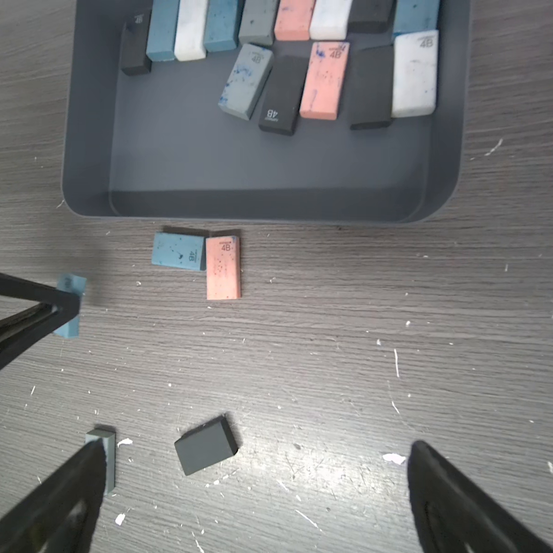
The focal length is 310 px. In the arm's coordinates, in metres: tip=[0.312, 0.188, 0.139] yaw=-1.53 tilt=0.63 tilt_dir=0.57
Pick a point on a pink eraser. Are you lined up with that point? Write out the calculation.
Pink eraser: pixel (328, 62)
Where the gripper would land if lowered straight down: (327, 370)
Error right in the picture ≈ 0.005 m
Error up in the picture ≈ 0.193 m
Picture right, in the arm's axes = (cos(yaw), sin(yaw)) = (cos(-1.53), sin(-1.53)) = (0.041, -0.999)
Picture up, in the arm's axes = (-sin(yaw), cos(yaw)) = (0.999, 0.041)
Move = error right · picture right + error up · picture up = 0.005 · (0.041, -0.999) + 0.193 · (0.999, 0.041) = (0.193, 0.003) m
New position = tip + move = (0.312, 0.188) + (0.193, 0.003) = (0.505, 0.191) m
Distance to move = √(0.193² + 0.003²) = 0.193 m
Lined up (within 0.02 m)? 0.193 ≥ 0.02, so no
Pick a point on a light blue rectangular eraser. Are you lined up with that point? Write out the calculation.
Light blue rectangular eraser: pixel (162, 24)
Where the gripper would land if lowered straight down: (327, 370)
Error right in the picture ≈ -0.125 m
Error up in the picture ≈ 0.249 m
Picture right, in the arm's axes = (cos(yaw), sin(yaw)) = (cos(-1.53), sin(-1.53)) = (0.041, -0.999)
Picture up, in the arm's axes = (-sin(yaw), cos(yaw)) = (0.999, 0.041)
Move = error right · picture right + error up · picture up = -0.125 · (0.041, -0.999) + 0.249 · (0.999, 0.041) = (0.244, 0.135) m
New position = tip + move = (0.312, 0.188) + (0.244, 0.135) = (0.556, 0.323) m
Distance to move = √(0.244² + 0.135²) = 0.279 m
Lined up (within 0.02 m)? 0.279 ≥ 0.02, so no
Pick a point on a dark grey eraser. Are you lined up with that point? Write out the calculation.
Dark grey eraser: pixel (205, 446)
Where the gripper would land if lowered straight down: (327, 370)
Error right in the picture ≈ -0.087 m
Error up in the picture ≈ -0.056 m
Picture right, in the arm's axes = (cos(yaw), sin(yaw)) = (cos(-1.53), sin(-1.53)) = (0.041, -0.999)
Picture up, in the arm's axes = (-sin(yaw), cos(yaw)) = (0.999, 0.041)
Move = error right · picture right + error up · picture up = -0.087 · (0.041, -0.999) + (-0.056) · (0.999, 0.041) = (-0.060, 0.085) m
New position = tip + move = (0.312, 0.188) + (-0.060, 0.085) = (0.252, 0.273) m
Distance to move = √((-0.060)² + 0.085²) = 0.104 m
Lined up (within 0.02 m)? 0.104 ≥ 0.02, so no
